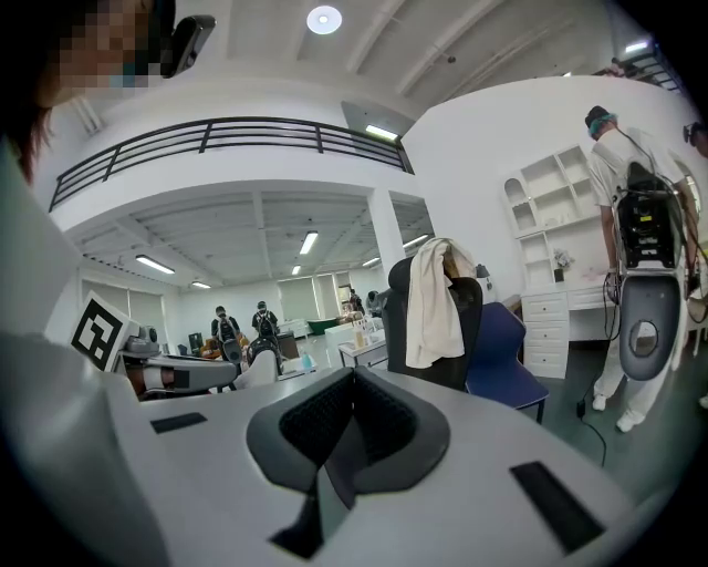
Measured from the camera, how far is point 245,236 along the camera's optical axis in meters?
2.856

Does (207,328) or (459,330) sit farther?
(207,328)

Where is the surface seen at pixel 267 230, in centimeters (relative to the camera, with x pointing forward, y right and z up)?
(283.9, -165.2, 101.5)

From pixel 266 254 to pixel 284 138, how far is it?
8.692 feet

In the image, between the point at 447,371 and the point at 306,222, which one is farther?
the point at 306,222

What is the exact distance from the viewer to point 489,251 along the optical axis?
5.536ft

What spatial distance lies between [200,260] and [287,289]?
2786mm

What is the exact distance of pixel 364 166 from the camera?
2.010 m

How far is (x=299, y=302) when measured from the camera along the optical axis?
18.153ft

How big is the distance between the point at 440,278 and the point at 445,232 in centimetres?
215.0

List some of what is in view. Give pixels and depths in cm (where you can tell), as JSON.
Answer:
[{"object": "machine", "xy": [647, 310]}, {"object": "blue chair", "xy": [503, 356], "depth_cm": 75.2}]

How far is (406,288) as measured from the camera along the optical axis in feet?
2.481

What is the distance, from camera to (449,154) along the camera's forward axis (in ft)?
6.052

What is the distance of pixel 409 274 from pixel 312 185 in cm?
163.3

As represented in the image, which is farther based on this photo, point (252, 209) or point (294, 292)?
point (294, 292)

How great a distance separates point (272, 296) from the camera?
218.47 inches

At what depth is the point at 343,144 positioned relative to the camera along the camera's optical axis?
2.136 m

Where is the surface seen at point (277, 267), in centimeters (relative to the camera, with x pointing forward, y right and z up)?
(486.0, -241.2, 54.2)
